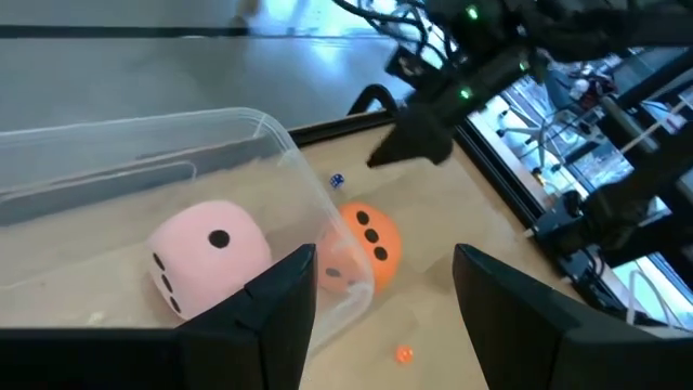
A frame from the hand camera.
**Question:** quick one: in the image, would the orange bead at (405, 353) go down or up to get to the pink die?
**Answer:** up

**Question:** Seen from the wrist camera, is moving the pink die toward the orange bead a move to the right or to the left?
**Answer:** right

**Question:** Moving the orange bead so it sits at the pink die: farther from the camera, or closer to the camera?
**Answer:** closer

